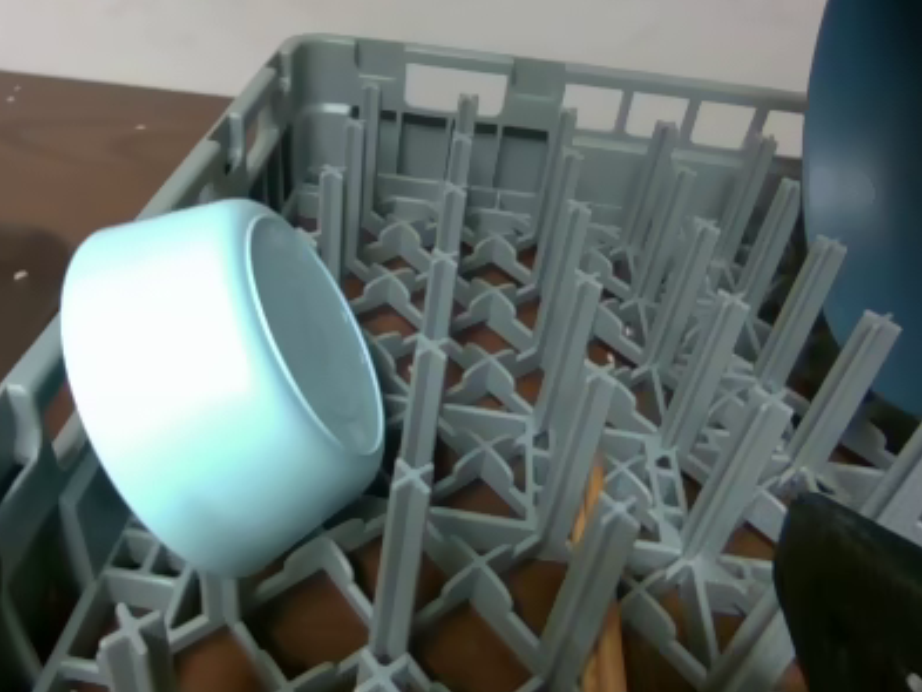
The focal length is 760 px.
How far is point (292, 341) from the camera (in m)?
0.212
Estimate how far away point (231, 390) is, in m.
0.192
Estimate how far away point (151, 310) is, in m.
0.196
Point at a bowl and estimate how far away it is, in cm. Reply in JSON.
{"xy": [212, 395], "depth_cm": 19.1}
